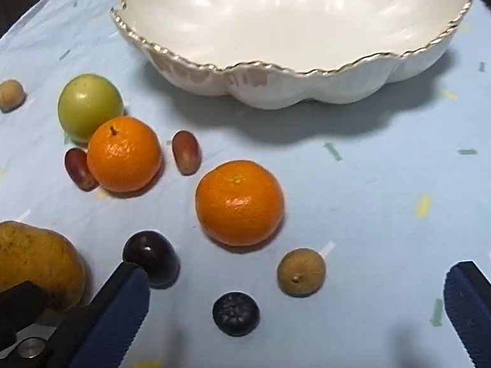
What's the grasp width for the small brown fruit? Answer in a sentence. The small brown fruit measures 23 mm across.
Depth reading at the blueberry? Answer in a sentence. Looking through the camera, the blueberry is about 164 mm away.
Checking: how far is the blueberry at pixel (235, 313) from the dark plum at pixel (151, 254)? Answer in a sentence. The estimated distance from the dark plum to the blueberry is 48 mm.
